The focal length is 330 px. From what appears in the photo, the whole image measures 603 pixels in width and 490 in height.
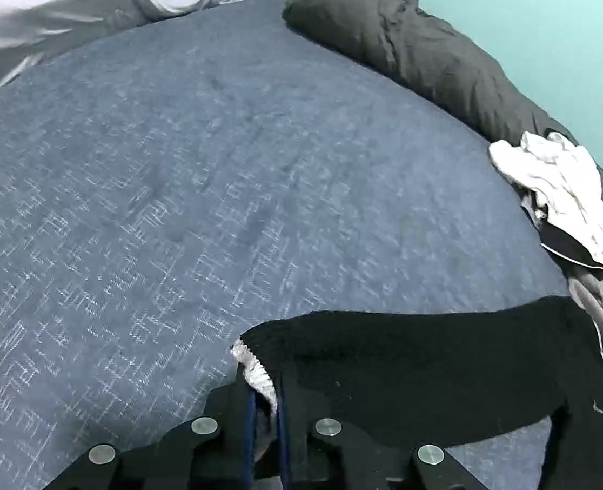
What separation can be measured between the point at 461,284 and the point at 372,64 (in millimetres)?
540

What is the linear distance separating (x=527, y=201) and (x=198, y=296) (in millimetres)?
670

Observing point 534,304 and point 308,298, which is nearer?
point 308,298

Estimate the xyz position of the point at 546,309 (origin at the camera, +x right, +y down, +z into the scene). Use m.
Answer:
(0.339, 0.078, 0.359)

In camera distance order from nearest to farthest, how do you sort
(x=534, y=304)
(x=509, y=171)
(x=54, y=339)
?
(x=54, y=339) → (x=534, y=304) → (x=509, y=171)

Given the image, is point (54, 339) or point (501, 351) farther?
point (501, 351)

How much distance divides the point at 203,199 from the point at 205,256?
0.058 meters

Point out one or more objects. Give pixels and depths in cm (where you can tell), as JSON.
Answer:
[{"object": "blue bedspread", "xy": [100, 227], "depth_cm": 21.6}, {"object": "pale grey quilt", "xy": [19, 27]}, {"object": "rolled dark duvet", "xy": [451, 60], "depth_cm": 60.9}, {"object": "black sweater", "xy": [451, 379], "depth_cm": 23.0}]

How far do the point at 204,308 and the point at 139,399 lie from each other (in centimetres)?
7.7

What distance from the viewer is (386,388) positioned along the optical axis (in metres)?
0.209

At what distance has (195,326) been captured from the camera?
20.6cm

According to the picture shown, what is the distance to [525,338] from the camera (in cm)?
30.3

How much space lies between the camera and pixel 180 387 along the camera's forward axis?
0.178m

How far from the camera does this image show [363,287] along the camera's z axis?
0.940 feet

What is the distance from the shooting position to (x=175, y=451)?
6.2 centimetres

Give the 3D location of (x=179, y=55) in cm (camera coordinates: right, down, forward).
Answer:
(-17.4, -28.9, 41.9)

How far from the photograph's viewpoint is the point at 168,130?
30.8 cm

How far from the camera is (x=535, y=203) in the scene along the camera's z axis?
0.568 meters
